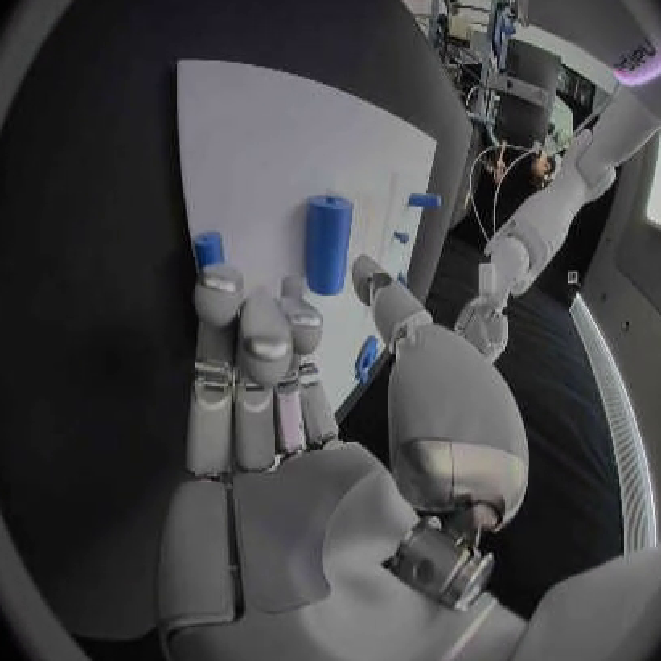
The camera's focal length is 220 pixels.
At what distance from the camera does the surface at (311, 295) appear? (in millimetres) 195 millimetres
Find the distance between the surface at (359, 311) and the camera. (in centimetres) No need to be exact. 30 centimetres
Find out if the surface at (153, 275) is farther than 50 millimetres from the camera yes
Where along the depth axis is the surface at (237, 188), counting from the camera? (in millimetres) 105 millimetres
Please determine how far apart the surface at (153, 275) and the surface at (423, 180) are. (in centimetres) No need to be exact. 37 centimetres
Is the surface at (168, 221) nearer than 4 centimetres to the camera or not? no
